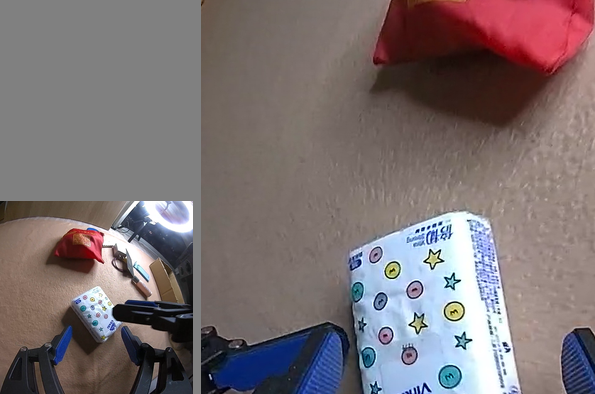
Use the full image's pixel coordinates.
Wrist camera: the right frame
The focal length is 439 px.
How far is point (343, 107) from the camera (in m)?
0.237
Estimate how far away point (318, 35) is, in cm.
27.6
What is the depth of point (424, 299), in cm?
14.2
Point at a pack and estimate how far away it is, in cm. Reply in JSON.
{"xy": [434, 334], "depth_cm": 13.7}
